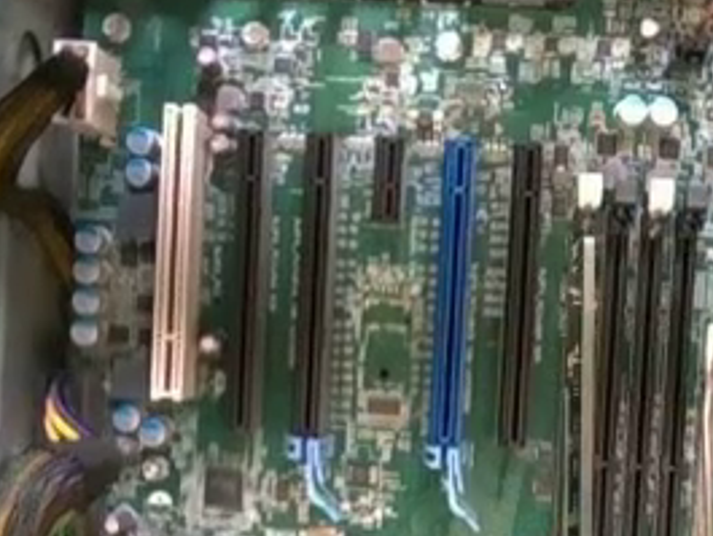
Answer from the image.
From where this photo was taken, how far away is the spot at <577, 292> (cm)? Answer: 30.8cm
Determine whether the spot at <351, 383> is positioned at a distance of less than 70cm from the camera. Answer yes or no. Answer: Yes
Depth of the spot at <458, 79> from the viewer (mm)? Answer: 323mm
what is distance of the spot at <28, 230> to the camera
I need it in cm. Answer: 31.6cm
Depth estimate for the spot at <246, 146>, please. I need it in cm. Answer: 31.8cm
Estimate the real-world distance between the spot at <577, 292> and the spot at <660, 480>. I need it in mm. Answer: 62mm
